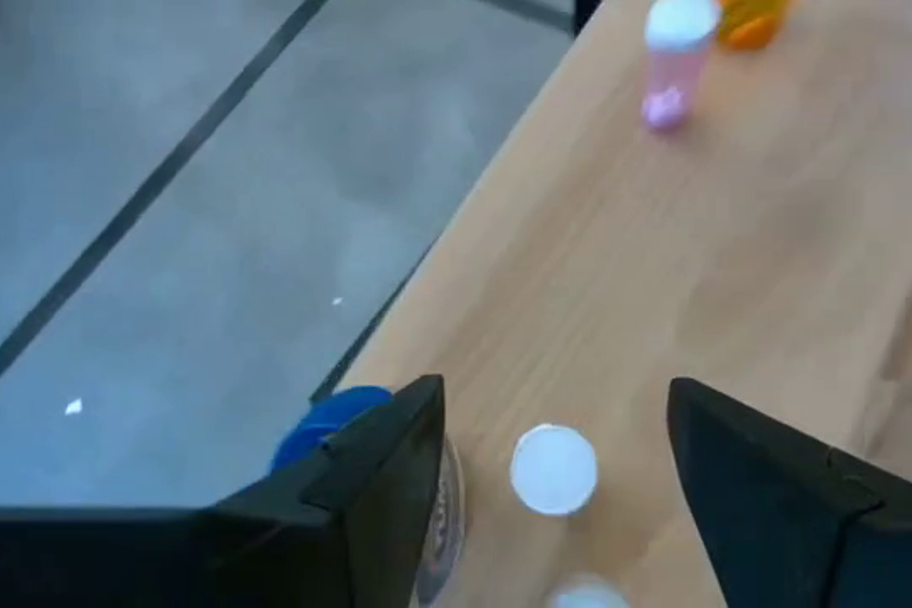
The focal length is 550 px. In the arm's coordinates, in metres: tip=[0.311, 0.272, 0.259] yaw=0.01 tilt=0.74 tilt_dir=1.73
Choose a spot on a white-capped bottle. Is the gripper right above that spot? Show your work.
White-capped bottle: at (551, 468)
Going straight down, the gripper lands at: (578, 445)
Offset right in the picture ≈ -0.008 m
Offset up in the picture ≈ -0.007 m
Picture right, in the arm's axes = (cos(yaw), sin(yaw)) = (cos(0.01), sin(0.01)) = (1.000, 0.010)
Picture up, in the arm's axes = (-sin(yaw), cos(yaw)) = (-0.010, 1.000)
Move = offset right × picture right + offset up × picture up = -0.008 × (1.000, 0.010) + (-0.007) × (-0.010, 1.000) = (-0.008, -0.007) m
Target = tip + move = (0.311, 0.272) + (-0.008, -0.007) = (0.303, 0.265) m
Distance to move = √((-0.008)² + (-0.007)²) = 0.011 m
Lined up (within 0.02 m)? 0.011 < 0.02, so yes
